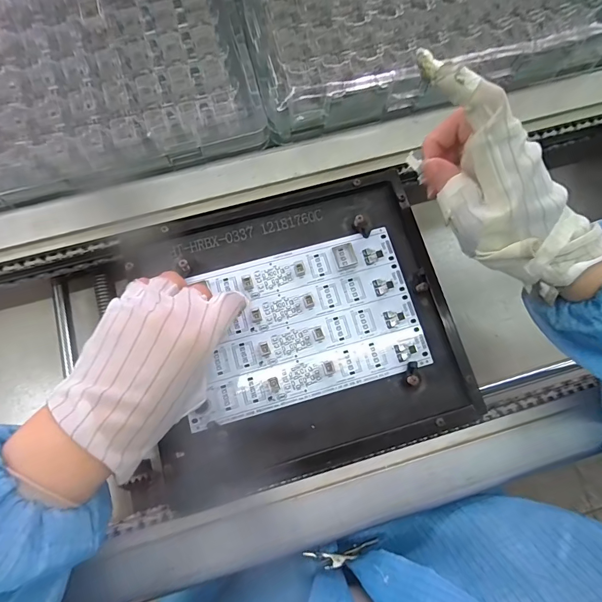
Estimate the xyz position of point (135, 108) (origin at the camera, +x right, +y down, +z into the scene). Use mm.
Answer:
(-147, -170, 331)

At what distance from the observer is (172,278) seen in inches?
10.56

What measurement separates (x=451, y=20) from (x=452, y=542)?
0.444 meters

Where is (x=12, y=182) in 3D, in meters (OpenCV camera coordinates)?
(-0.251, -0.103, 0.326)

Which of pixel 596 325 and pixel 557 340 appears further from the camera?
pixel 557 340

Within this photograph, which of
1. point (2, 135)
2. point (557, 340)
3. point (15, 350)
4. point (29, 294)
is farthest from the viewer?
point (29, 294)

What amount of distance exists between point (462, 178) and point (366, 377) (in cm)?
17.0

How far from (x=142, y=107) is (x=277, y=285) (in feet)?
0.648

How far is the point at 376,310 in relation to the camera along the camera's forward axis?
0.330m

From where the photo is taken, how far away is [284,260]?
0.340 m

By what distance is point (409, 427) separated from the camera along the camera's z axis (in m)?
0.304

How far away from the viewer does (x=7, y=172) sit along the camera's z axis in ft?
1.059

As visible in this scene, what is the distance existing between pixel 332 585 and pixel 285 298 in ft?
0.719

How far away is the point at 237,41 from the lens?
0.329 metres

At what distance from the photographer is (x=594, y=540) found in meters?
0.224

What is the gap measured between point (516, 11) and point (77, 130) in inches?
16.46

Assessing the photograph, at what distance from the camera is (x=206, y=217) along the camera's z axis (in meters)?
0.342

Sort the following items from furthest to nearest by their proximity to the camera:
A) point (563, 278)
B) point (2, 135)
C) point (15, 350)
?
1. point (15, 350)
2. point (2, 135)
3. point (563, 278)

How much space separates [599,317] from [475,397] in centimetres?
10.5

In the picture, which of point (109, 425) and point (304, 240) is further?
point (304, 240)

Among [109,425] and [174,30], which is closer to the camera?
[109,425]

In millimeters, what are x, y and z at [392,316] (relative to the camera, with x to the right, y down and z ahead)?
(80, 14, 329)

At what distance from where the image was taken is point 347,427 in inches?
12.08
